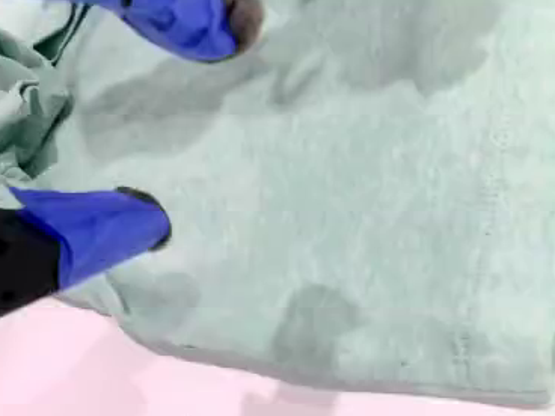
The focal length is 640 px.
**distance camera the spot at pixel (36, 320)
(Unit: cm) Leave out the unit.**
20.2

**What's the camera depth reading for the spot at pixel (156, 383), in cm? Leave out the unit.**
16.8

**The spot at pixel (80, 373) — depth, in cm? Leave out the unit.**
18.2

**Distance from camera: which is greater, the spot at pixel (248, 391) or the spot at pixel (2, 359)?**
spot at pixel (2, 359)

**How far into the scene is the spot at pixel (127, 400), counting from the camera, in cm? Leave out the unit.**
17.0

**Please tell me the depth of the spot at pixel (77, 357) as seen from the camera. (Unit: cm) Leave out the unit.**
18.6

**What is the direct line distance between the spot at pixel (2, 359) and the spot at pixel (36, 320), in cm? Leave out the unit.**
1.8

